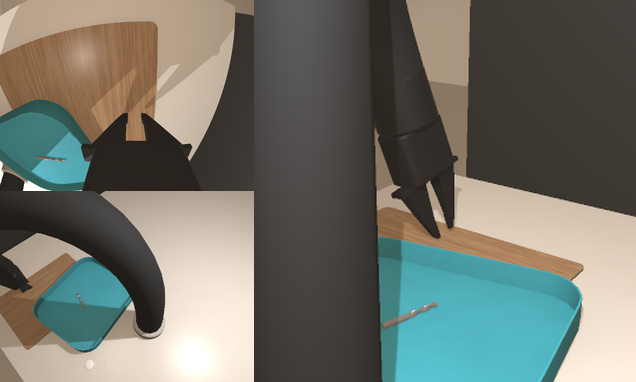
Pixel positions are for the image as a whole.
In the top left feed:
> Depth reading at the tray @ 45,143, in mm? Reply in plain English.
The tray @ 45,143 sits about 165 mm away.
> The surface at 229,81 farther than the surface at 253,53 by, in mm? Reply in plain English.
The surface at 229,81 sits 107 mm further back.
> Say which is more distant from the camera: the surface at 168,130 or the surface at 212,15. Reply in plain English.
Farther: the surface at 168,130
